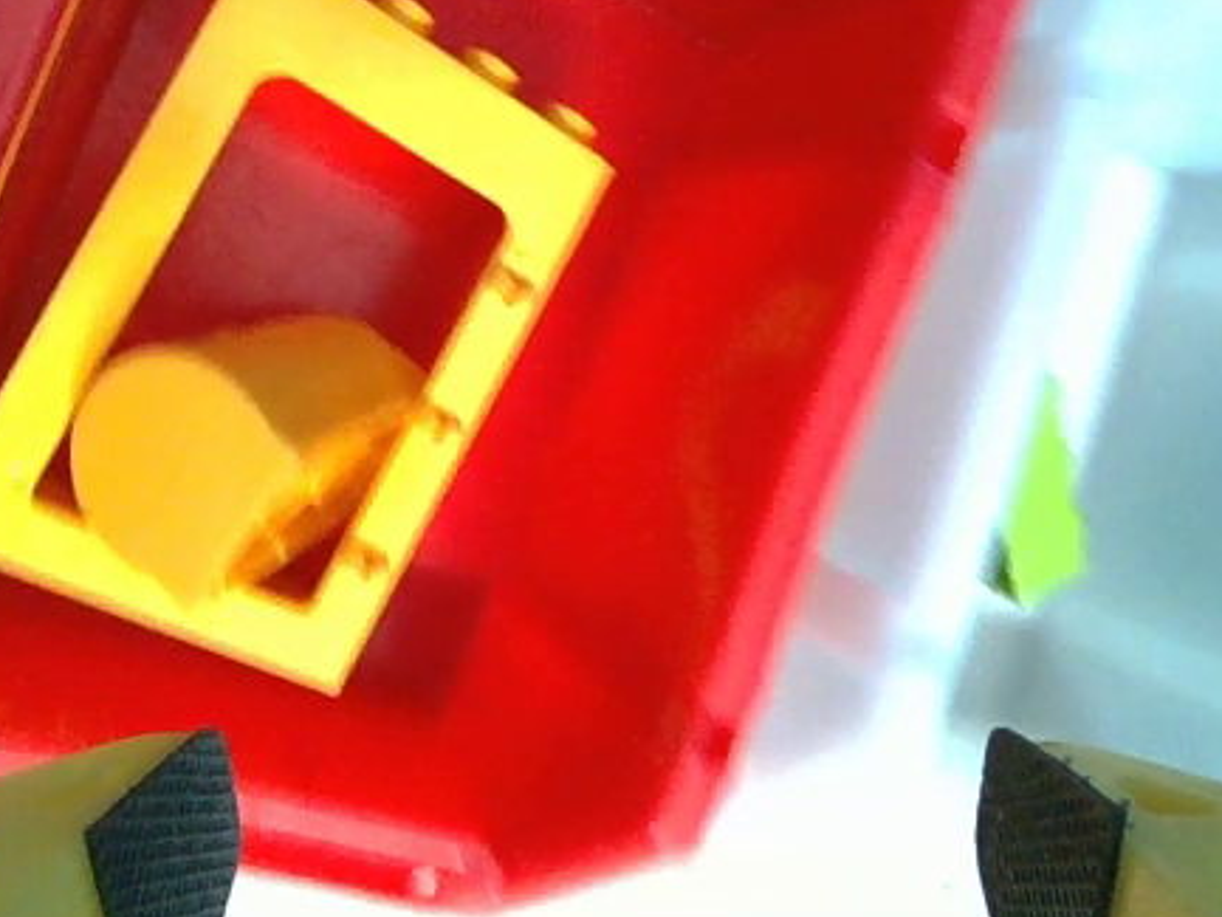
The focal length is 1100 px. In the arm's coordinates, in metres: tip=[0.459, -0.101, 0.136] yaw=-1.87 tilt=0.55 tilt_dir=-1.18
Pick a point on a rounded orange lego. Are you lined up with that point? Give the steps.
Rounded orange lego: at (227, 458)
Where the gripper would land: (371, 541)
Gap right in the image ~ -0.022 m
Gap up in the image ~ 0.017 m
Image right, in the arm's axes = (cos(yaw), sin(yaw)) = (cos(-1.87), sin(-1.87)) = (-0.295, -0.956)
Image up, in the arm's axes = (-sin(yaw), cos(yaw)) = (0.956, -0.295)
Move = gap right * image right + gap up * image up = -0.022 * (-0.295, -0.956) + 0.017 * (0.956, -0.295) = (0.023, 0.016) m
Goal = tip + move = (0.459, -0.101) + (0.023, 0.016) = (0.482, -0.085) m
Length of the move = sqrt(0.023**2 + 0.016**2) = 0.028 m
Lined up (within 0.02 m)? 0.028 >= 0.02, so no
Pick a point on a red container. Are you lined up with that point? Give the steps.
Red container: at (791, 142)
Where the gripper would land: (371, 541)
Gap right in the image ~ 0.066 m
Gap up in the image ~ 0.063 m
Image right, in the arm's axes = (cos(yaw), sin(yaw)) = (cos(-1.87), sin(-1.87)) = (-0.295, -0.956)
Image up, in the arm's axes = (-sin(yaw), cos(yaw)) = (0.956, -0.295)
Move = gap right * image right + gap up * image up = 0.066 * (-0.295, -0.956) + 0.063 * (0.956, -0.295) = (0.041, -0.082) m
Goal = tip + move = (0.459, -0.101) + (0.041, -0.082) = (0.500, -0.183) m
Length of the move = sqrt(0.041**2 + (-0.082)**2) = 0.092 m
Lined up (within 0.02 m)? 0.092 >= 0.02, so no
